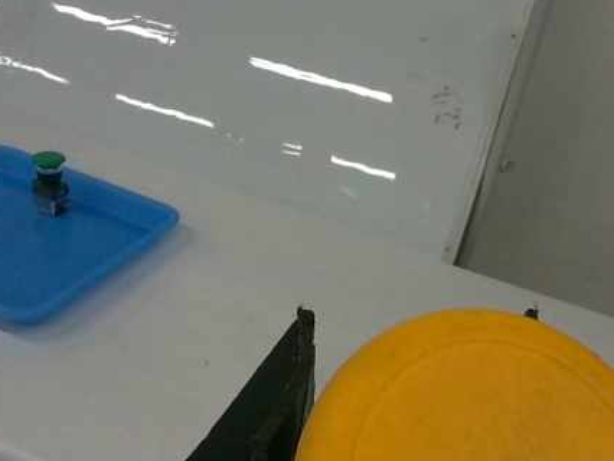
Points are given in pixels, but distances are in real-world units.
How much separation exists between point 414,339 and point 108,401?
51.9 cm

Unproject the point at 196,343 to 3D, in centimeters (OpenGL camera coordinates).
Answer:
(-11.2, -11.6, -60.8)

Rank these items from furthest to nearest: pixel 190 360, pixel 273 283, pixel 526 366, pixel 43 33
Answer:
1. pixel 43 33
2. pixel 273 283
3. pixel 190 360
4. pixel 526 366

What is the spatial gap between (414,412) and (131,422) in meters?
0.50

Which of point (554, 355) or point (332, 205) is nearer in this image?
point (554, 355)

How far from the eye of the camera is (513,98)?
29.79 inches

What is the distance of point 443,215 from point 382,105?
0.18m

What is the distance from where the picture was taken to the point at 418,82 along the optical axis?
0.82m

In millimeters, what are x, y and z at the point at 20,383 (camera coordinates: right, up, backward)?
(-251, -135, -537)

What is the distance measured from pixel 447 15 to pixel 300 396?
824 mm

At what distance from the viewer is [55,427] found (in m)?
0.51

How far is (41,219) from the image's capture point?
75.0cm

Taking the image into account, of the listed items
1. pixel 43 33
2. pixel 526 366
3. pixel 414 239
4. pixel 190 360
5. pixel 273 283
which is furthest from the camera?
pixel 43 33

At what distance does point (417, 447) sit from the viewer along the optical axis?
0.06 m

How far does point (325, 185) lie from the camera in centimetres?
87.2

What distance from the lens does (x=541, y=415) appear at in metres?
0.06

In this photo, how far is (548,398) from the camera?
0.07 metres

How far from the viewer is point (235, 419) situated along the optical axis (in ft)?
0.24

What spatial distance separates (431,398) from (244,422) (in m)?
0.02

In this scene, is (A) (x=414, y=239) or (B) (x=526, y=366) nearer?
(B) (x=526, y=366)

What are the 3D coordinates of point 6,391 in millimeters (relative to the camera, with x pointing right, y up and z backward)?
(-259, -139, -529)

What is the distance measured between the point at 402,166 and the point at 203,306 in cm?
36.0

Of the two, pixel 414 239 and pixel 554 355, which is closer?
pixel 554 355
